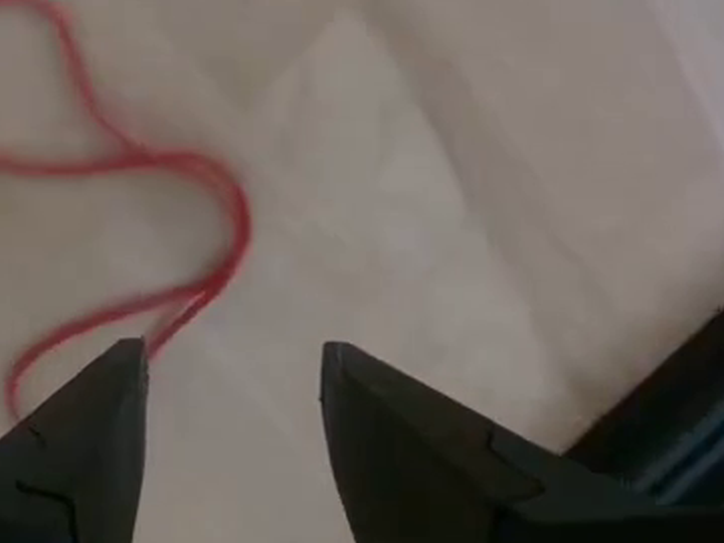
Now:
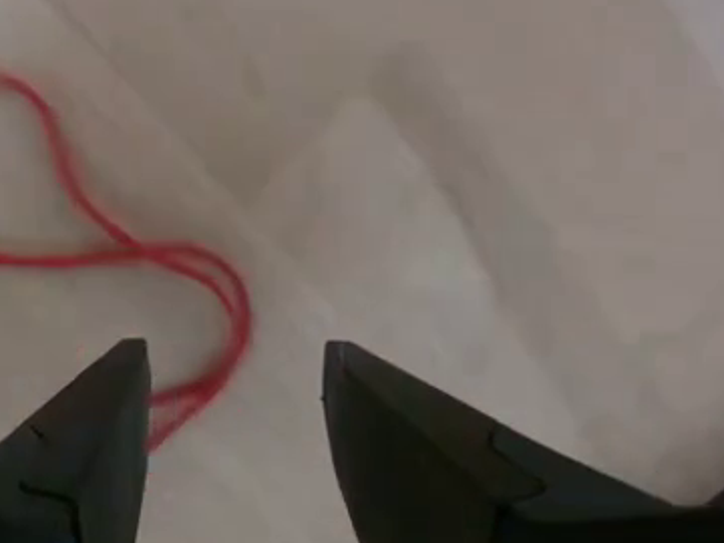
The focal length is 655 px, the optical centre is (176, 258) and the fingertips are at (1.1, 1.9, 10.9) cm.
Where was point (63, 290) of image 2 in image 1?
[78, 197]
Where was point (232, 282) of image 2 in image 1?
[231, 188]
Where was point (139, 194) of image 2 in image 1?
[145, 102]
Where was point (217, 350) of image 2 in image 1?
[219, 251]
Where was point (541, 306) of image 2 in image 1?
[503, 208]
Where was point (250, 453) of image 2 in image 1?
[248, 348]
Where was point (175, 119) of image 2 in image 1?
[180, 31]
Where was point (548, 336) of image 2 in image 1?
[508, 235]
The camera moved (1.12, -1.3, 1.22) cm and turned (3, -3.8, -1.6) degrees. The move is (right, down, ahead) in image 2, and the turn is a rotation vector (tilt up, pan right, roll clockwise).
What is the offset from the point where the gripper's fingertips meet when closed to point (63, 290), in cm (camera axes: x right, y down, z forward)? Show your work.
In image 1: (78, 197)
Lens distortion: small
Corrected for the turn = (78, 197) rotated by (-3, 3.8, 1.6) degrees = (124, 230)
Disparity in x = 124 - 63 = 61 px
Pixels from centre = 124 - 176 = -52 px
Depth = (focal length × move right - pixels from centre × move ahead) / disparity = (655 × 1.12 - (-52) × 1.22) / 61 = (733.6 - (-63.44)) / 61 = 797.04 / 61 = 13.1 cm
Right of the camera = (x - centre x) × depth / focal length = (63 - 176) × 13.1 / 655 = -2.3 cm
Down from the camera = (y - centre y) × depth / focal length = (290 - 258) × 13.1 / 655 = 0.6 cm
Offset = (right, down, depth) - fingertips = (-2.3, 0.6, 13.1) - (1.1, 1.9, 10.9) = (-3.4, -1.3, 2.2) cm
Between the fingers? no
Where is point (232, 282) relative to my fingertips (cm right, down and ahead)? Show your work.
In image 1: (231, 188)
Lens distortion: small
Corrected for the turn = (231, 188) rotated by (-3, 3.8, 1.6) degrees = (276, 224)
Disparity in y = 224 - 282 = -58 px
Pixels from centre = 224 - 258 = -34 px
Depth = (focal length × move down - pixels from centre × move ahead) / disparity = (655 × (-1.3) - (-34) × 1.22) / (-58) = (-851.5 - (-41.48)) / (-58) = -810.02 / (-58) = 14.0 cm
Right of the camera = (x - centre x) × depth / focal length = (232 - 176) × 14.0 / 655 = 1.2 cm
Down from the camera = (y - centre y) × depth / focal length = (282 - 258) × 14.0 / 655 = 0.5 cm
Offset = (right, down, depth) - fingertips = (1.2, 0.5, 14.0) - (1.1, 1.9, 10.9) = (0.1, -1.4, 3.1) cm
Between the fingers? no
